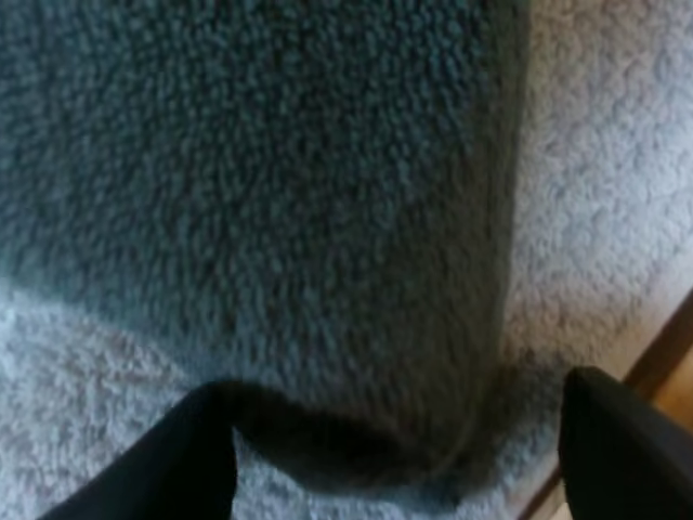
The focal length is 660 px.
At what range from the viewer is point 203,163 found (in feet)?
0.309

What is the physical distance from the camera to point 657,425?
3.02 inches

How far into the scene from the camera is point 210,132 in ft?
0.308

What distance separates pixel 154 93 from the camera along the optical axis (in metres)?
0.093

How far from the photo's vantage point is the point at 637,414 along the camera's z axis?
0.260 ft
